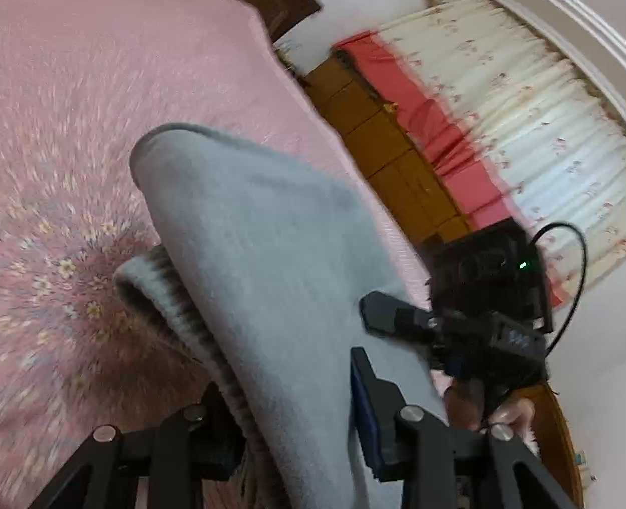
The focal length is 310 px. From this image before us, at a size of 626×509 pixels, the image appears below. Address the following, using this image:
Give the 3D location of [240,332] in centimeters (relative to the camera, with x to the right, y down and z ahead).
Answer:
(-1.9, 2.1, 7.8)

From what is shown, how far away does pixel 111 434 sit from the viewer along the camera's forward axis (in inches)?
2.26

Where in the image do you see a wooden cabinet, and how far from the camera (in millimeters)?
[393, 154], 1969 millimeters

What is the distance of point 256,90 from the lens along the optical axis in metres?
0.615

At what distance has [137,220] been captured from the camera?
192mm

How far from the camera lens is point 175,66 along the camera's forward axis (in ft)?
1.211

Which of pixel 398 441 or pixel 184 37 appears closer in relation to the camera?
pixel 398 441

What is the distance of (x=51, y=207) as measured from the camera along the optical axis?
5.35 inches

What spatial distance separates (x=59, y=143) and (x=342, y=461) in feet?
0.832

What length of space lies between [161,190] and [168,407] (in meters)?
0.118

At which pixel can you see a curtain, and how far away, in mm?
[538, 124], 1658 mm

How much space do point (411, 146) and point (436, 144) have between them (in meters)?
0.231

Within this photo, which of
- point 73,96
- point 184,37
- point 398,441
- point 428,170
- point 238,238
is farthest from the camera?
point 428,170

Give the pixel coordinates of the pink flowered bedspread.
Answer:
(37,134)

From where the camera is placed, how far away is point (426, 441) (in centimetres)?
6.0

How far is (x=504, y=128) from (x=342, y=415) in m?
2.380

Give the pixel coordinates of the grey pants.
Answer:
(263,254)

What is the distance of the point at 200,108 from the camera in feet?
1.173

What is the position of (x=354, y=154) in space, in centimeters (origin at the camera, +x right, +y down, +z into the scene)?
(29.7, -70.5, 209.5)

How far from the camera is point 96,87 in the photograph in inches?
8.38

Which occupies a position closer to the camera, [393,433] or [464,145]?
[393,433]
